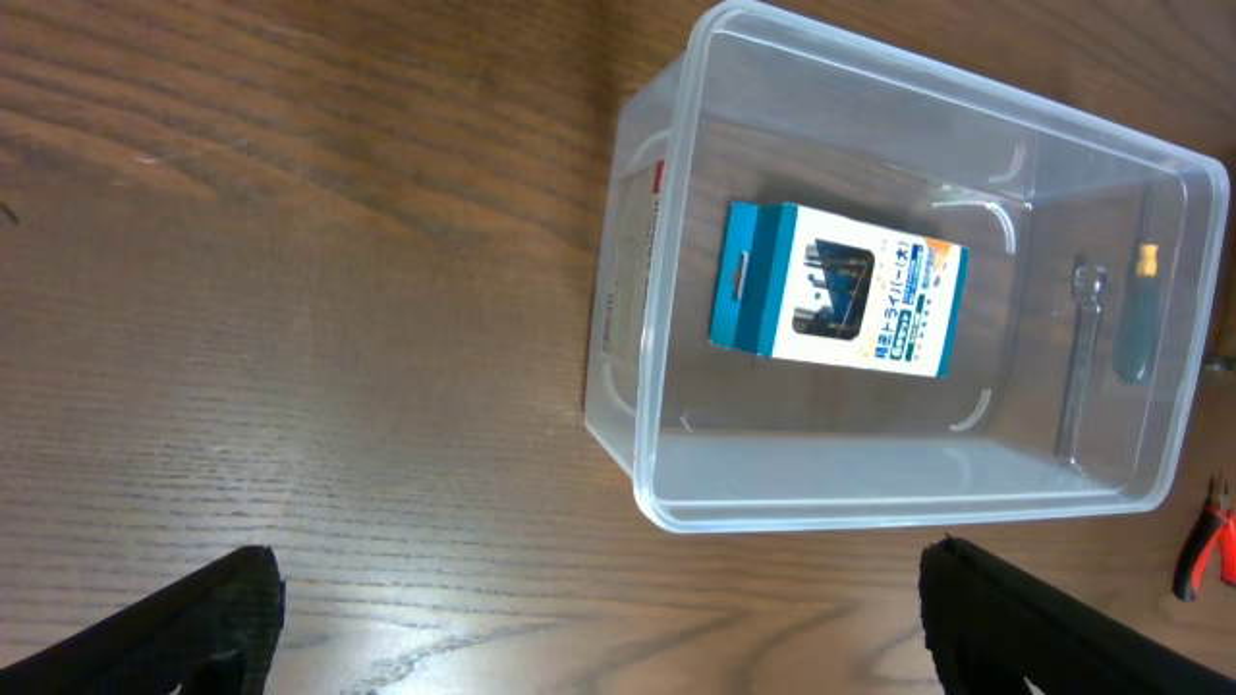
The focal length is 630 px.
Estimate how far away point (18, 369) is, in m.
0.225
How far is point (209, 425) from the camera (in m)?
0.250
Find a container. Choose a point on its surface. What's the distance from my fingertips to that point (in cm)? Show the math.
Where the fingertips would meet: at (617, 570), depth ≈ 9.5 cm
Container: at (908, 512), depth ≈ 28.2 cm
Ahead = object depth - fingertip depth = 28.2 - 9.5 = 18.7 cm
Right of the fingertips ≈ 12.9 cm
Down from the fingertips ≈ 4.0 cm
Straight-line distance = √(ahead² + right² + down²) = √(18.7² + 12.9² + 4.0²) = 23.1 cm
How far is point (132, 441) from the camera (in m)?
0.241
